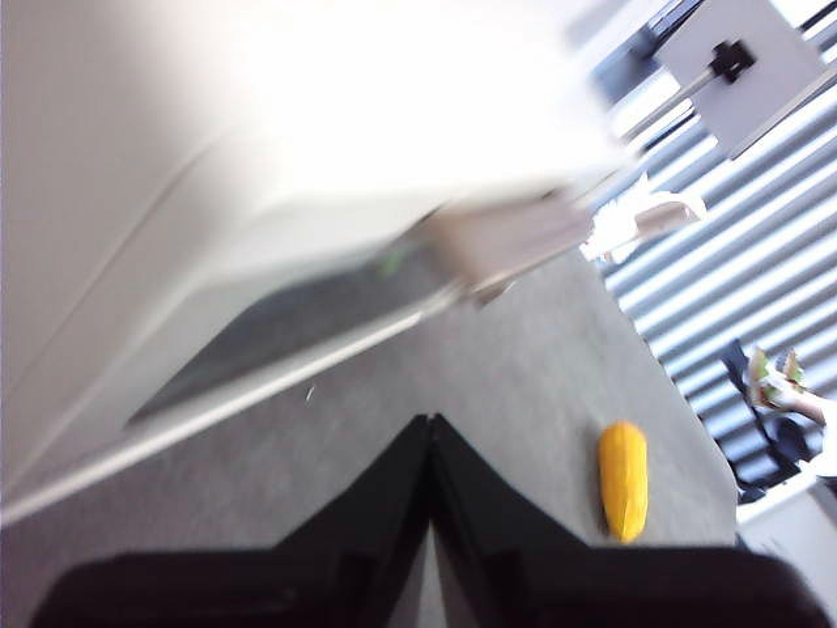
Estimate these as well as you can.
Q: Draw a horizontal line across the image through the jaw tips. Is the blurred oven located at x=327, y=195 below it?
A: no
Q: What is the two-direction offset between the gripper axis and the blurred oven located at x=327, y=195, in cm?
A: 2.0 centimetres left, 5.3 centimetres up
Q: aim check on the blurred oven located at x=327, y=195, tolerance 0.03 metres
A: no
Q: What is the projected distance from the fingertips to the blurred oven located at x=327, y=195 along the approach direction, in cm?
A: roughly 0.9 centimetres
